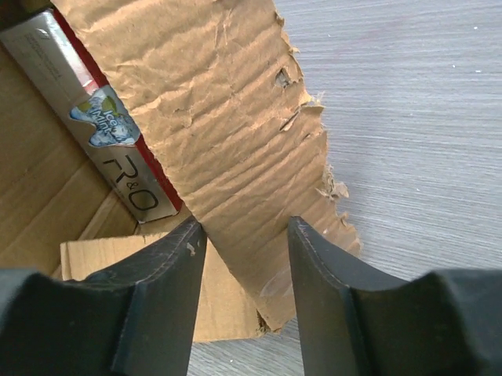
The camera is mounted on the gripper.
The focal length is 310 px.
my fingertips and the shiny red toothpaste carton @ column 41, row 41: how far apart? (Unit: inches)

Around 7.5 inches.

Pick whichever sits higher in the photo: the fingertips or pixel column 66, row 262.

The fingertips.

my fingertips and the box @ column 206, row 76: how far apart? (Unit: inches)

Around 2.8 inches.

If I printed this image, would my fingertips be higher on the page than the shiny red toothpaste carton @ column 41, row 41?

No.

